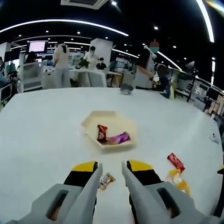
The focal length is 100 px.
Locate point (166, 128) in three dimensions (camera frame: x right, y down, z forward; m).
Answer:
(0.291, 0.084, 0.467)

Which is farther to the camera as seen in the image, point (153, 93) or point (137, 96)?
point (153, 93)

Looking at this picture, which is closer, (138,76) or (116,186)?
(116,186)

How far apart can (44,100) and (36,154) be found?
15.98 inches

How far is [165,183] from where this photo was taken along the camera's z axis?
4.9 cm

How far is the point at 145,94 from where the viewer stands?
3.462 ft

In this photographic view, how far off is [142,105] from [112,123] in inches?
15.26

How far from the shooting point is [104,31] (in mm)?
3774

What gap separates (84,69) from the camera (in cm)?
270.1

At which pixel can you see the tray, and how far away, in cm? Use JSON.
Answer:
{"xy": [110, 129], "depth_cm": 37.1}

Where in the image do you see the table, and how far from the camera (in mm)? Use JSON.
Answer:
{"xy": [28, 140], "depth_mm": 232}

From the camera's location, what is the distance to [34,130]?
28.1 centimetres

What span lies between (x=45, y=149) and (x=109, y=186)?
0.206 metres

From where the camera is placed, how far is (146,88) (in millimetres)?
1383

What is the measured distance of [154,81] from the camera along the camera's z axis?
4.030ft

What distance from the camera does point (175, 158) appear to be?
265 millimetres

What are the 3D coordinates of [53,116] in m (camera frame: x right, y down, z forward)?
(-0.256, 0.020, 0.379)

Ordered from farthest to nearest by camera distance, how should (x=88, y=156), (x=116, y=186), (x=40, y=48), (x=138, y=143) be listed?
(x=40, y=48)
(x=138, y=143)
(x=88, y=156)
(x=116, y=186)

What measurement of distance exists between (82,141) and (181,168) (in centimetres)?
34.4
